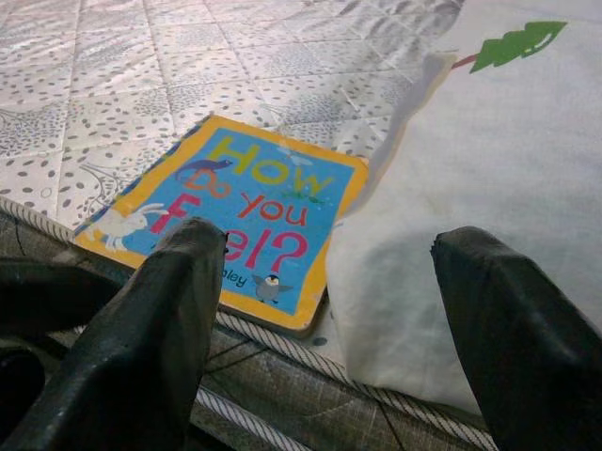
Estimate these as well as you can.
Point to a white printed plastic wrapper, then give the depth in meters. not in view
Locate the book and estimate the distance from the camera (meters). (234,211), 0.294 m
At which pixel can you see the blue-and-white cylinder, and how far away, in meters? no blue-and-white cylinder in view
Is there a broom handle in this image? no
